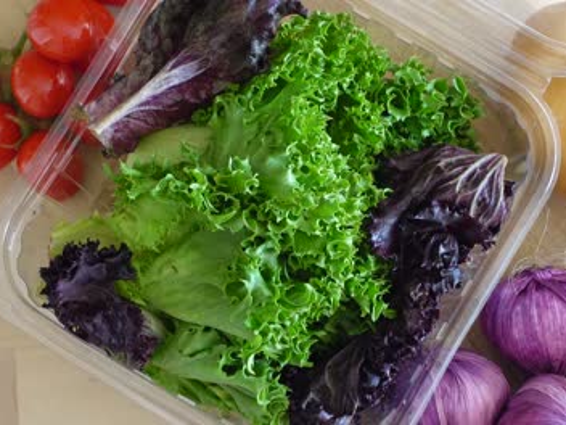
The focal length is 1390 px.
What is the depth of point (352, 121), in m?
0.526
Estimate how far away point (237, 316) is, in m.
0.504
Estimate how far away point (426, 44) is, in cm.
56.1
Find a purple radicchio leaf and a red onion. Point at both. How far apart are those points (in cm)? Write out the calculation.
Purple radicchio leaf: at (442, 189), depth ≈ 51.7 cm
Red onion: at (544, 319), depth ≈ 56.1 cm
Difference across the image ≈ 7.0 cm
Depth difference = 56.1 - 51.7 = 4.4 cm
Straight-line distance = √(difference across the image² + depth difference²) = √(7.0² + 4.4²) = 8.3 cm
